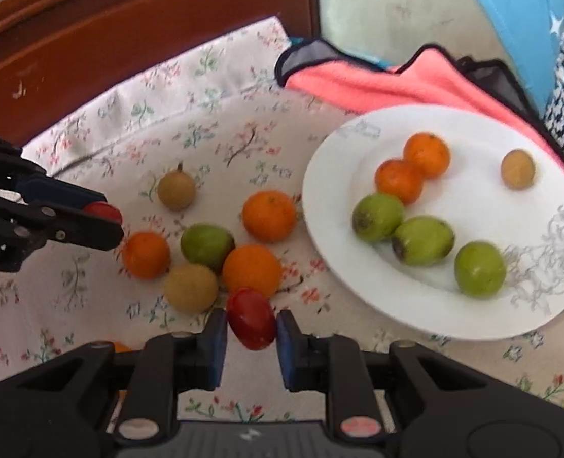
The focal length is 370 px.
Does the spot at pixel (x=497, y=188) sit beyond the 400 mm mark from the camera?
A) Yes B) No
B)

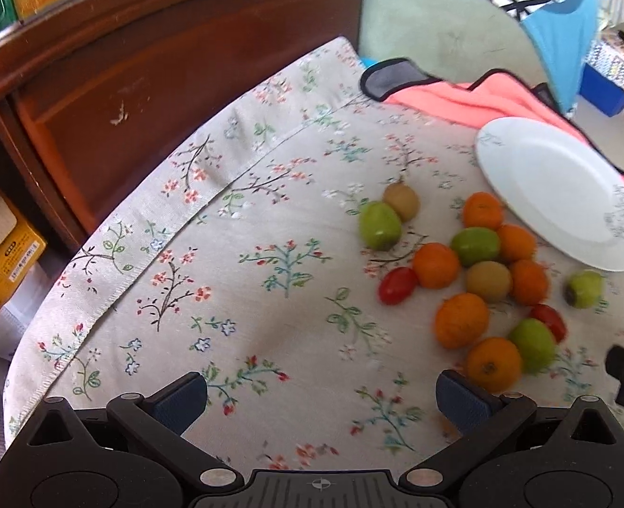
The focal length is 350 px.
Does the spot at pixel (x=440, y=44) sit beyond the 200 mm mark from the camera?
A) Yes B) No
A)

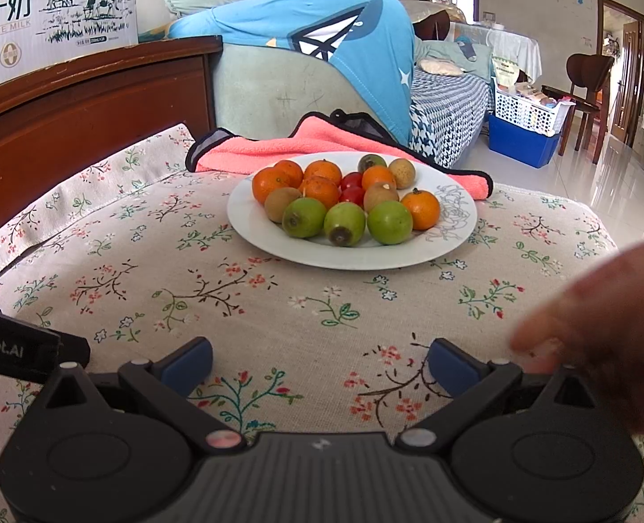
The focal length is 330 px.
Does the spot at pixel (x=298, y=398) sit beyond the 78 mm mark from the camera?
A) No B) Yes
B)

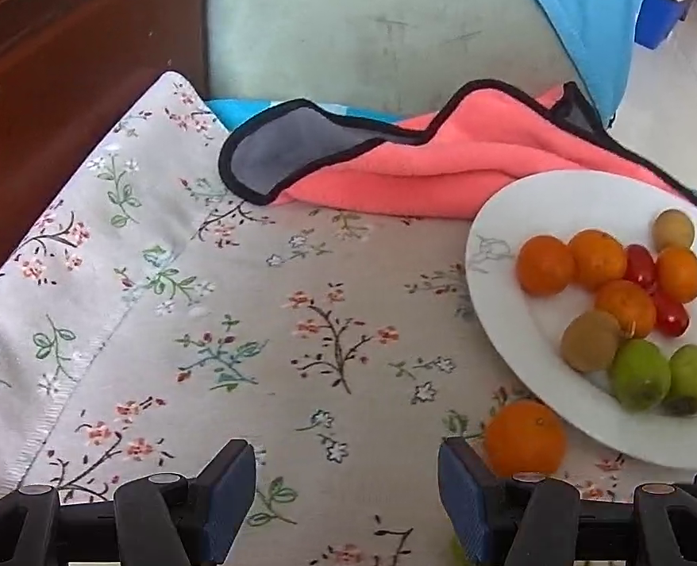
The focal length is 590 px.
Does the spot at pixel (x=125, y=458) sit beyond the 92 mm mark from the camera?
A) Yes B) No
A)

